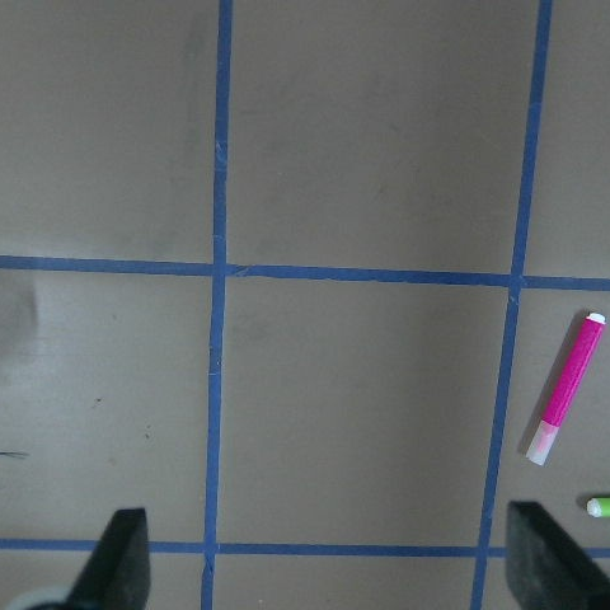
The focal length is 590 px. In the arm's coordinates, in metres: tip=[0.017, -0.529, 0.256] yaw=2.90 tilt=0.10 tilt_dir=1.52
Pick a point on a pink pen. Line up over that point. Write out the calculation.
Pink pen: pixel (591, 329)
Spot straight below the gripper: (290, 315)
Error right in the picture ≈ 0.219 m
Error up in the picture ≈ -0.015 m
Picture right, in the arm's axes = (cos(yaw), sin(yaw)) = (cos(2.90), sin(2.90)) = (-0.971, 0.239)
Picture up, in the arm's axes = (-sin(yaw), cos(yaw)) = (-0.239, -0.971)
Move = error right × picture right + error up × picture up = 0.219 × (-0.971, 0.239) + (-0.015) × (-0.239, -0.971) = (-0.209, 0.067) m
Goal = tip + move = (0.017, -0.529) + (-0.209, 0.067) = (-0.192, -0.462) m
Length of the move = √((-0.209)² + 0.067²) = 0.219 m
Lined up already (within 0.02 m)? 0.219 ≥ 0.02, so no
